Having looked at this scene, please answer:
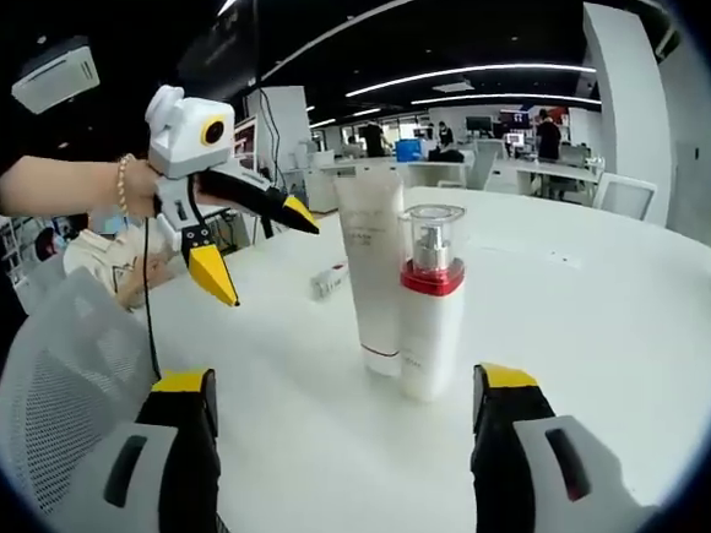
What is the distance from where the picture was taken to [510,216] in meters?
0.654

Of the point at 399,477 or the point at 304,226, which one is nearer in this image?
the point at 399,477

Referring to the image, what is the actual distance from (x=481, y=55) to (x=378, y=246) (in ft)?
16.512

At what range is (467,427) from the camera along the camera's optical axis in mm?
174

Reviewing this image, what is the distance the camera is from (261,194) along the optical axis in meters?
0.235

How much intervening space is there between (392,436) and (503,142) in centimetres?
366.0

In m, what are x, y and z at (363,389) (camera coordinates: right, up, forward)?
(0.009, -0.120, 0.233)

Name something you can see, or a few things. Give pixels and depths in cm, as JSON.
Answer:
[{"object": "tube", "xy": [372, 275], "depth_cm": 20.2}, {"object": "pump bottle", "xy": [427, 311], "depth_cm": 16.2}]

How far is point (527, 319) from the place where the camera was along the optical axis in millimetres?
275

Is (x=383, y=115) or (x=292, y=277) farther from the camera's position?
(x=383, y=115)

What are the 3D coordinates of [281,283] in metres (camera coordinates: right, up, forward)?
(-0.135, -0.032, 0.459)

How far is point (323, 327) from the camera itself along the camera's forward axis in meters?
0.331

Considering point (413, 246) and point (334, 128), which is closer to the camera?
point (413, 246)

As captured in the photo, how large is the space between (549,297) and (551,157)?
4.183 m

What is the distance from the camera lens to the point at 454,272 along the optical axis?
0.157 meters

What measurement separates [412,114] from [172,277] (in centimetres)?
591.0

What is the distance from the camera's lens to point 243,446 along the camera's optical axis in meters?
0.174

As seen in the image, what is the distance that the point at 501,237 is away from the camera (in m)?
0.524
